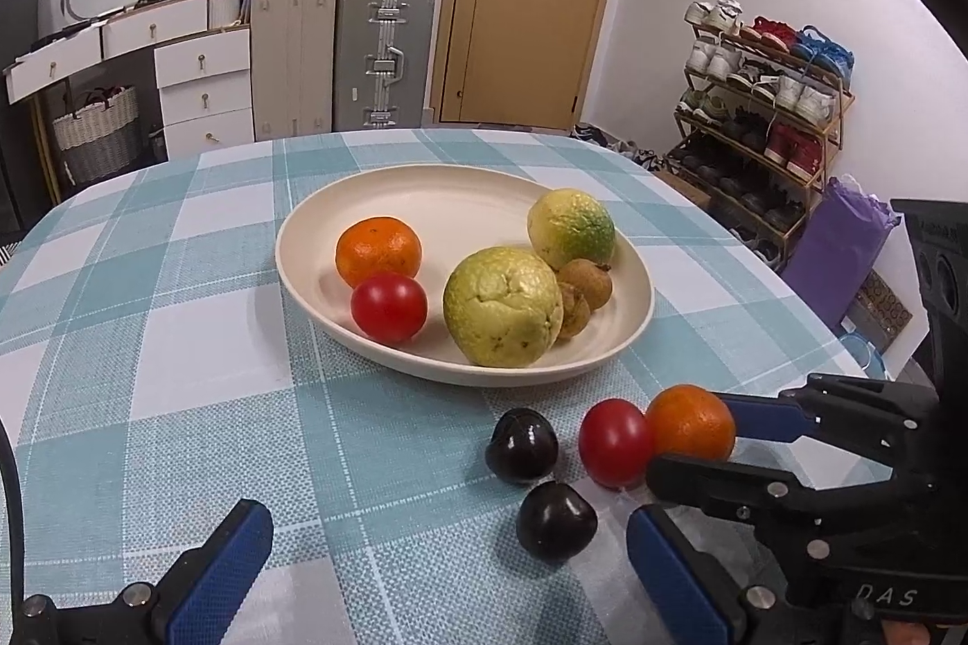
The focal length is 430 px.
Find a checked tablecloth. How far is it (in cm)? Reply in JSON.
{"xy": [184, 377], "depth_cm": 18.8}
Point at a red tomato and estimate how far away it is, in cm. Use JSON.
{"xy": [389, 307], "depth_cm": 18.9}
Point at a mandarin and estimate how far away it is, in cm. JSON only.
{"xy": [378, 252], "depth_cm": 21.0}
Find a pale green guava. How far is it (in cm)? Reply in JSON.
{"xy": [503, 307], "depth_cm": 17.1}
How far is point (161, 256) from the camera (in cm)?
25.4
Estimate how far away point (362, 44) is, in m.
1.31
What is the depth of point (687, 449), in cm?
14.6
